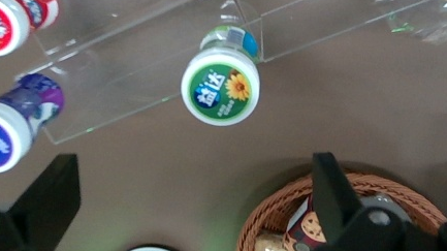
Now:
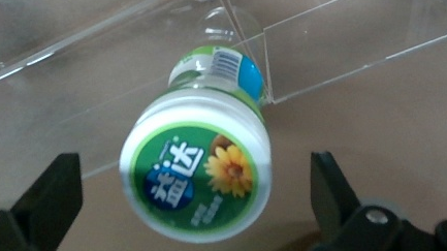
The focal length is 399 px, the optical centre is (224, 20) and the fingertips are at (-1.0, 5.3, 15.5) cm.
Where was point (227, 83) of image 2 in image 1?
[236, 45]
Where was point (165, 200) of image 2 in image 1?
[205, 102]
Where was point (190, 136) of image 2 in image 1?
[218, 69]
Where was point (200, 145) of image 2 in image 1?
[223, 74]
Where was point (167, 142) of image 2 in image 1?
[206, 72]
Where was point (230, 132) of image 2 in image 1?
[238, 67]
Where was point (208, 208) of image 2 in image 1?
[226, 106]
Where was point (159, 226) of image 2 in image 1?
[202, 116]
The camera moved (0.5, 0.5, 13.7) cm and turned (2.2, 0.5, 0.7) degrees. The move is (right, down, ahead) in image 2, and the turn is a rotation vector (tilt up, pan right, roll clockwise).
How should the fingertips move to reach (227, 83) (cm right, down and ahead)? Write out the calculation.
In image 1: (236, 45)
Lens distortion: small, but the point shifts too little to triangulate reliably
Depth by eye ≈ 16.9 cm
Right of the camera = (x - centre x) × depth / focal length = (227 - 224) × 16.9 / 399 = 0.1 cm
Down from the camera = (y - centre y) × depth / focal length = (83 - 20) × 16.9 / 399 = 2.7 cm
Offset = (right, down, depth) - fingertips = (0.1, 2.7, 16.9) - (-1.0, 5.3, 15.5) = (1.1, -2.6, 1.4) cm
Between the fingers? no
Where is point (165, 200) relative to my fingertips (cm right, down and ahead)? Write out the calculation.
In image 1: (205, 102)
Lens distortion: small
Corrected for the turn = (205, 102) rotated by (-2.2, -0.5, -0.7) degrees = (202, 118)
Parallax in y = 118 - 200 = -82 px
Pixels from centre = 118 - 20 = 98 px
Depth = (focal length × move down - pixels from centre × move ahead) / parallax = (399 × 0.5 - 98 × 13.7) / (-82) = (199.5 - 1342.6) / (-82) = -1143.1 / (-82) = 13.9 cm
Right of the camera = (x - centre x) × depth / focal length = (165 - 224) × 13.9 / 399 = -2.1 cm
Down from the camera = (y - centre y) × depth / focal length = (200 - 20) × 13.9 / 399 = 6.3 cm
Offset = (right, down, depth) - fingertips = (-2.1, 6.3, 13.9) - (-1.0, 5.3, 15.5) = (-1.1, 1.0, -1.6) cm
Between the fingers? yes
